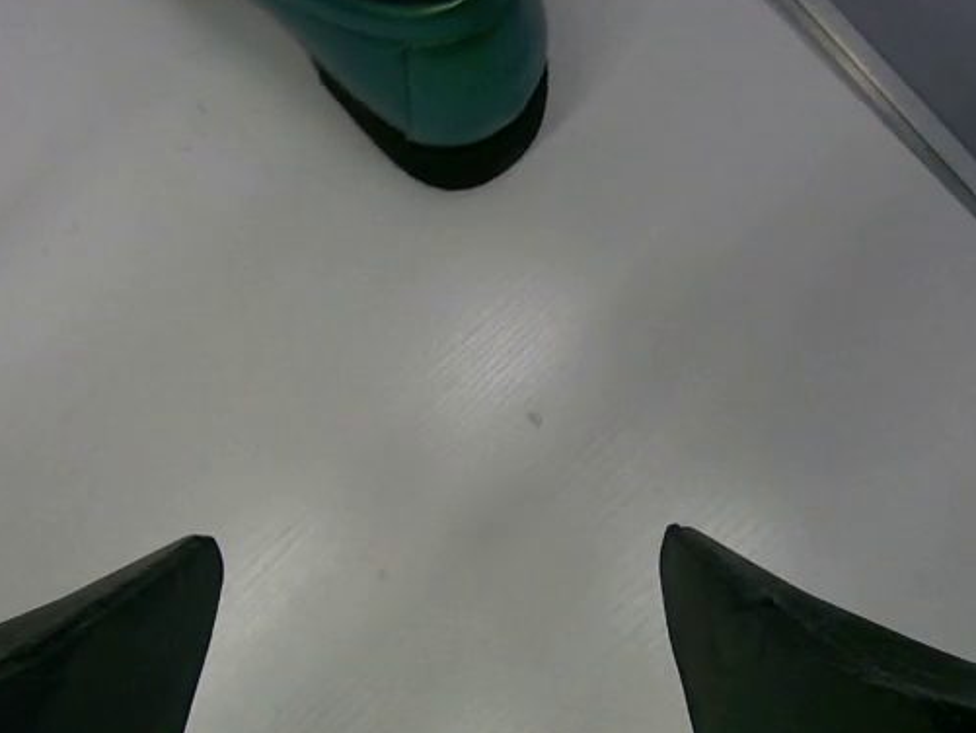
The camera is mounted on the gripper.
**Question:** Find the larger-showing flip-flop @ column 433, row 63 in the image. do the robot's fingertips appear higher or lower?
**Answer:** lower

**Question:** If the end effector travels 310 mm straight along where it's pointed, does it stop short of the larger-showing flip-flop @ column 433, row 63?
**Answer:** no

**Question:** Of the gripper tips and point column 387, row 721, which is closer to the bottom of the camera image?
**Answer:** point column 387, row 721

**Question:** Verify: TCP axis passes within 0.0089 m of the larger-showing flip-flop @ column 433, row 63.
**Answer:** no

